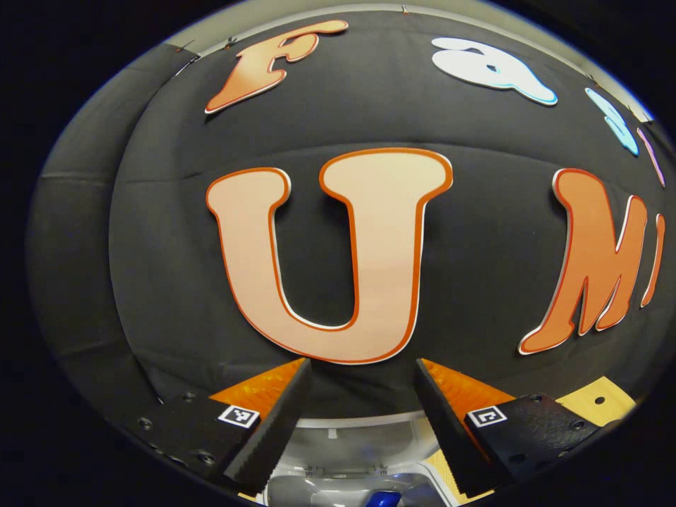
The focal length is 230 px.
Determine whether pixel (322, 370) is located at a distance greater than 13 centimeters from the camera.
Yes.

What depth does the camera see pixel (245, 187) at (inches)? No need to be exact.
It's roughly 11 inches from the lens.

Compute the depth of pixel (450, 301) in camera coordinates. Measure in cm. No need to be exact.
Close to 24 centimeters.

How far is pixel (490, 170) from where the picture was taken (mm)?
201 millimeters or so.

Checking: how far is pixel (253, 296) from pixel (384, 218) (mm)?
Around 234 millimeters.

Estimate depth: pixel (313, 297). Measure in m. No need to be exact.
That's 0.30 meters.

